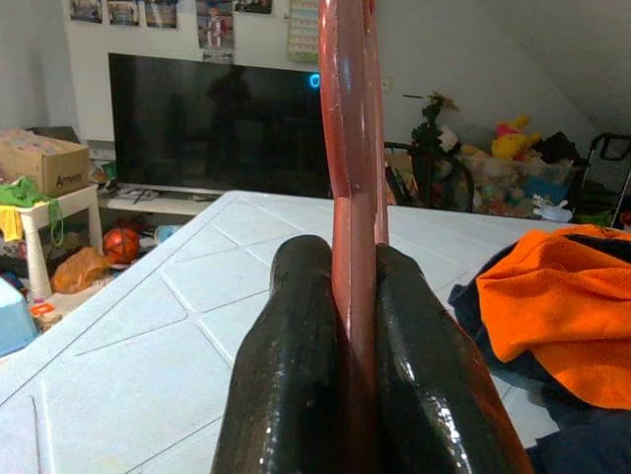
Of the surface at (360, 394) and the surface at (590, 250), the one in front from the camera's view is the surface at (360, 394).
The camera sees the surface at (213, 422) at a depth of 24 cm.
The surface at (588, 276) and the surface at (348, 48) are 28 cm apart.
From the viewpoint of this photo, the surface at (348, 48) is 8 cm away.
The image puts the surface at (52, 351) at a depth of 29 cm.
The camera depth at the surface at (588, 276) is 28 cm.
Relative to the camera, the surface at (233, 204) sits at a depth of 73 cm.
